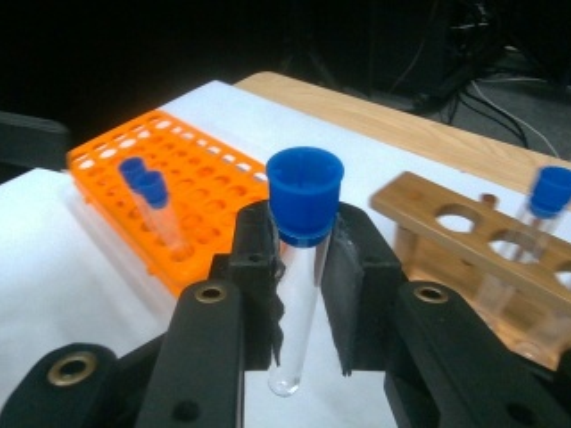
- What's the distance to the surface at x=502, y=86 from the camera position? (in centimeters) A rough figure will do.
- 175 centimeters
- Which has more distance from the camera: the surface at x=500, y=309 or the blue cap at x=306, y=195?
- the surface at x=500, y=309
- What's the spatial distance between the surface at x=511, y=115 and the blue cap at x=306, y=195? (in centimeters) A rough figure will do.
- 178 centimeters
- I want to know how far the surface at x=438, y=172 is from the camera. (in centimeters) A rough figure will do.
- 38 centimeters
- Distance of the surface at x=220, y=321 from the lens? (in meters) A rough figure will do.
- 0.06 meters
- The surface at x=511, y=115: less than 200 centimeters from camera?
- yes
